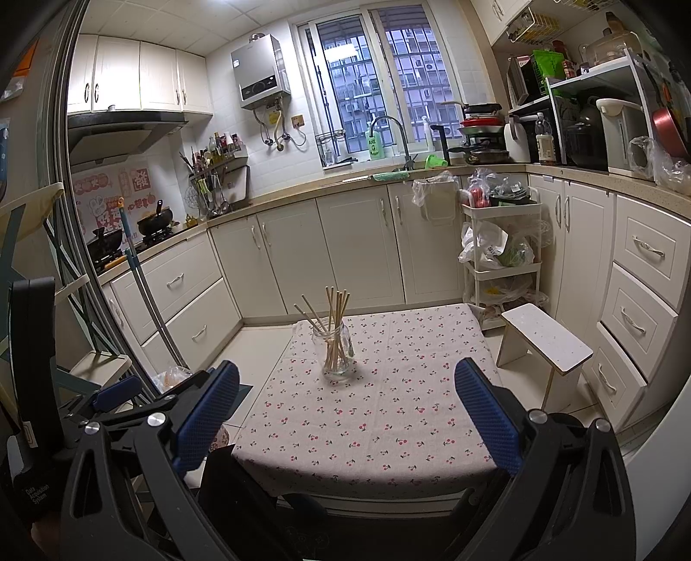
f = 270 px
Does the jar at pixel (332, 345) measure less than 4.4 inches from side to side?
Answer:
yes
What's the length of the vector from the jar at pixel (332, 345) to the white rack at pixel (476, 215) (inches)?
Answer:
The white rack at pixel (476, 215) lies at a distance from the jar at pixel (332, 345) of about 32.0 inches.
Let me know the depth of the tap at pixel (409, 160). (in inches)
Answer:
The distance from the camera to the tap at pixel (409, 160) is 58.5 inches.
